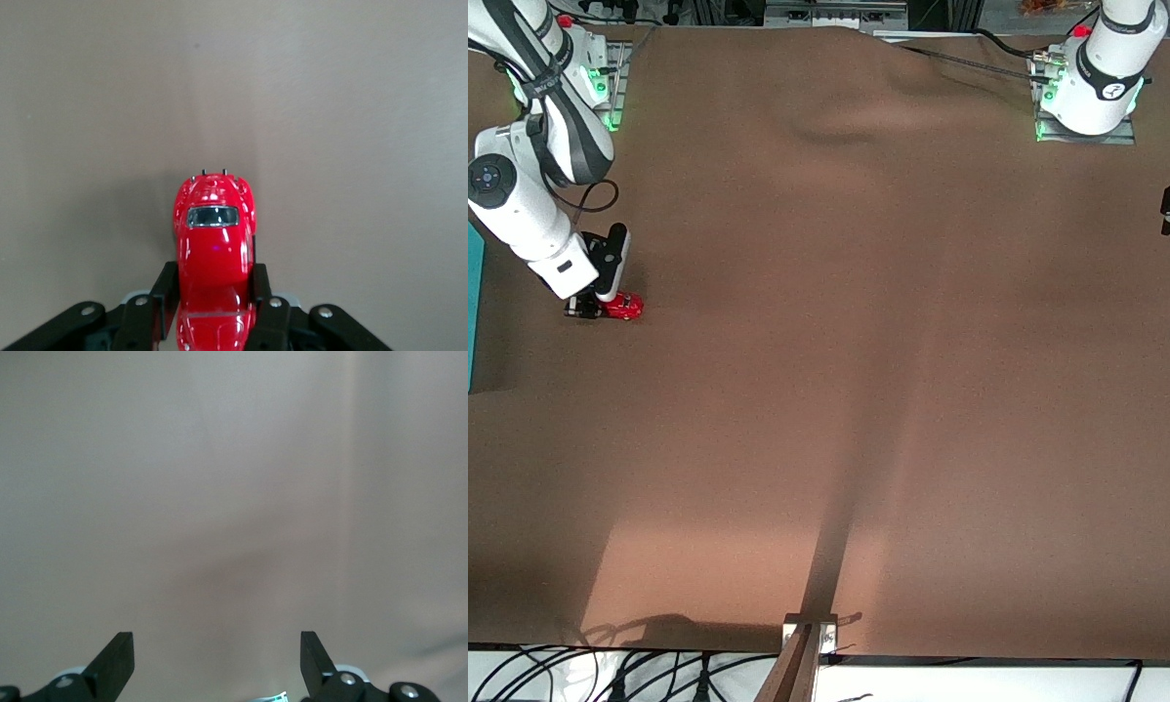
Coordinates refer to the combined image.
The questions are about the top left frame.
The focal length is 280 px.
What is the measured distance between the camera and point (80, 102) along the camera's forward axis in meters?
0.175

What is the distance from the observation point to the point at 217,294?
13.4cm

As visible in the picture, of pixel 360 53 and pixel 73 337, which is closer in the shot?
pixel 73 337

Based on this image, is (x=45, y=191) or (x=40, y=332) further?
(x=45, y=191)

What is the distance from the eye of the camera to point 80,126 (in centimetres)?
17.5

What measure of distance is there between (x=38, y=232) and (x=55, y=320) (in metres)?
0.095

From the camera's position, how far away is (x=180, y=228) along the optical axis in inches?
5.45

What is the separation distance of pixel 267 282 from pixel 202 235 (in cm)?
3.9

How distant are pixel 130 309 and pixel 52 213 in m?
0.102

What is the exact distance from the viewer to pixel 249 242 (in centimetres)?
14.4

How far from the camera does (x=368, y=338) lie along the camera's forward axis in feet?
0.306

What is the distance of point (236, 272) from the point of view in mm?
135

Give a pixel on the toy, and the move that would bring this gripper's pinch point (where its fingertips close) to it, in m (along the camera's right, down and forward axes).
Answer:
(213, 234), offset (0.000, -0.032, -0.030)

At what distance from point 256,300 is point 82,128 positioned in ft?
0.475

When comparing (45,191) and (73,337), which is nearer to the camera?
(73,337)

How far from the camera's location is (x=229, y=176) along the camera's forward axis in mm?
150

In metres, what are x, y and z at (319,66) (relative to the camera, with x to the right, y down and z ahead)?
(0.053, -0.070, 0.178)

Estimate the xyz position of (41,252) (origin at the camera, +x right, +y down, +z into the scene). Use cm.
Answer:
(-12.3, 4.8, 17.7)
